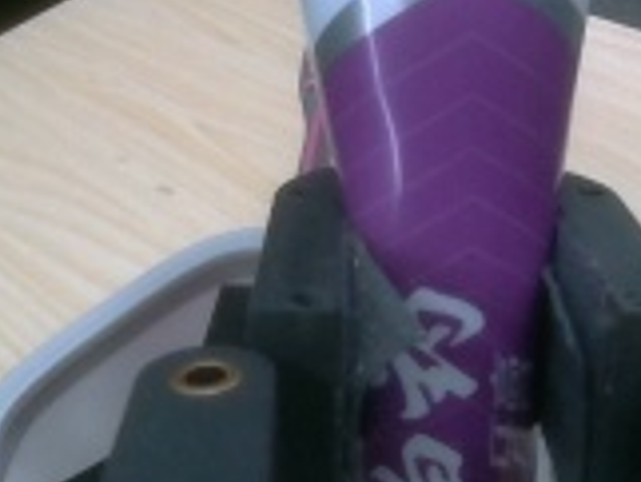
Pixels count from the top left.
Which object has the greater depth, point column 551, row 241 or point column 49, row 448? point column 49, row 448
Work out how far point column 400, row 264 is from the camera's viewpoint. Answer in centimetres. 8.3 cm
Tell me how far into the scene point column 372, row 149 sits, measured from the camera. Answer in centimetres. 8.3 cm
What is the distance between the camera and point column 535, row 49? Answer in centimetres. 7.9 cm
